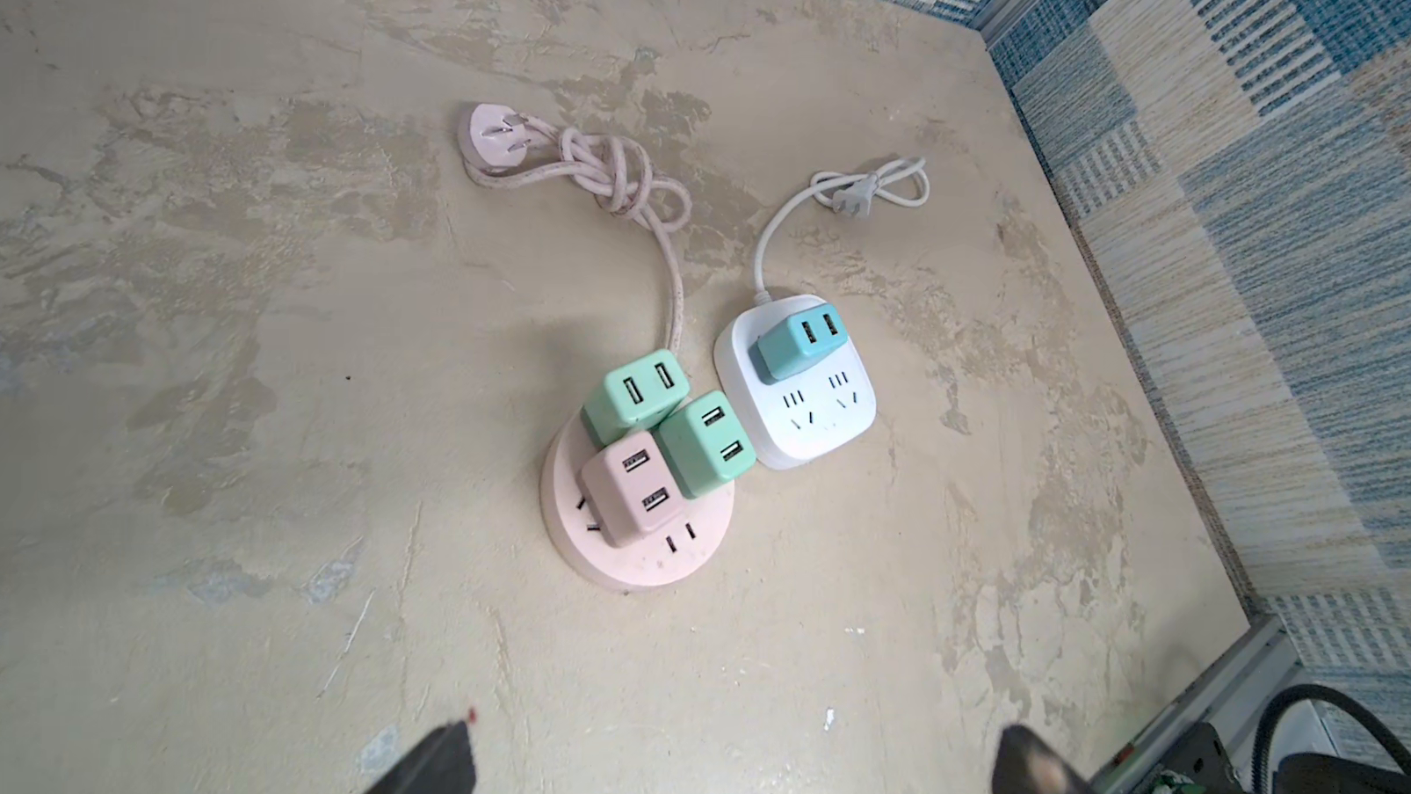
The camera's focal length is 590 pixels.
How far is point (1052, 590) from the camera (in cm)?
46.6
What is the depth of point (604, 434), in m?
0.286
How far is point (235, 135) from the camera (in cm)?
30.2
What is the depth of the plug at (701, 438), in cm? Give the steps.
Physical span ≈ 3.9 cm
Edge pixels: (684, 407), (725, 484)
Span in pixels = √((725 − 684)² + (484 − 407)²) = 87 px
Depth = focal length × physical span ÷ span in pixels = 590 × 3.9 ÷ 87 = 26.4 cm
